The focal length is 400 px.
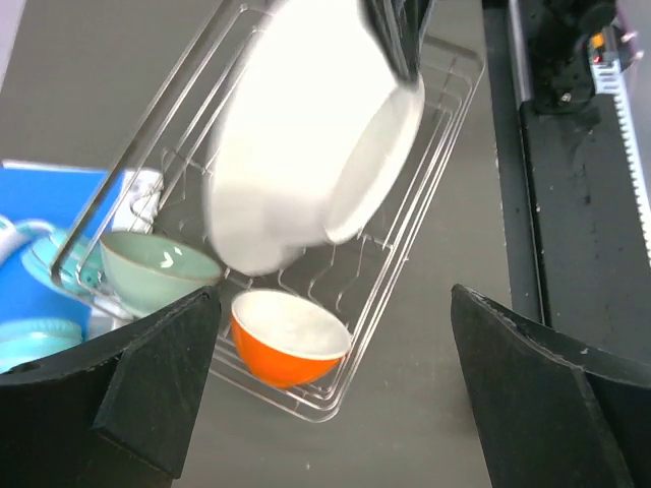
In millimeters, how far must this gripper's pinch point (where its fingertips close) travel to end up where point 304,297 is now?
317

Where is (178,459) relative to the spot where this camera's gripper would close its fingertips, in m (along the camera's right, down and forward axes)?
(-0.044, 0.042, -0.037)

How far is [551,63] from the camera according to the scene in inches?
20.18

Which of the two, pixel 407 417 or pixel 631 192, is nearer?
pixel 407 417

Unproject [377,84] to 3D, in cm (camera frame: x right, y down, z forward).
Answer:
(2.4, -8.1, 20.1)

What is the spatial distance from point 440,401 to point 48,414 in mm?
423

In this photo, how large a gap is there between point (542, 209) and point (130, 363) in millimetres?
492

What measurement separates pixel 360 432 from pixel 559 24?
1.713 ft

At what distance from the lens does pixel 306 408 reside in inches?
17.01

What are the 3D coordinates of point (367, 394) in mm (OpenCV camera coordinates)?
(40, 164, 432)

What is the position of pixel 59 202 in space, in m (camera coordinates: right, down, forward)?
(-0.356, -0.055, 0.516)

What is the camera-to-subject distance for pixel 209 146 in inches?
20.82

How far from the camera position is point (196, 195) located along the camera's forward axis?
509 mm

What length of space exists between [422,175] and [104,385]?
0.462m

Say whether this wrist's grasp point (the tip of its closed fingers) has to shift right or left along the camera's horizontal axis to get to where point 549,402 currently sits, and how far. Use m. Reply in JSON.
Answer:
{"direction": "right", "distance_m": 0.043}

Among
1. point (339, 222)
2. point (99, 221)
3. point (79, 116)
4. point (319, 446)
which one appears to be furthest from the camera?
point (79, 116)

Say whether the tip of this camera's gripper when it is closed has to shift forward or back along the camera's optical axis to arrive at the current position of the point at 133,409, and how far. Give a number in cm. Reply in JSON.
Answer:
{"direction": "back", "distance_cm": 6.2}

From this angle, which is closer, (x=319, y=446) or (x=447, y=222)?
(x=319, y=446)

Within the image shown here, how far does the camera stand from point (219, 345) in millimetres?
456

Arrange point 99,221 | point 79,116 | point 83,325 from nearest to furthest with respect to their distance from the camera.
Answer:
1. point 83,325
2. point 99,221
3. point 79,116

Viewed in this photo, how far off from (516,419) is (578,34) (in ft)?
1.756

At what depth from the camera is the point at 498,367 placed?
104 mm

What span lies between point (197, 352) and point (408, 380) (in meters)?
0.351

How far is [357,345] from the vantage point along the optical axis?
446mm

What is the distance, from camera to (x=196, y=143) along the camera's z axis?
0.527 metres

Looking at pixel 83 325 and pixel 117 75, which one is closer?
pixel 83 325

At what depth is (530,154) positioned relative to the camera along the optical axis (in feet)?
1.623
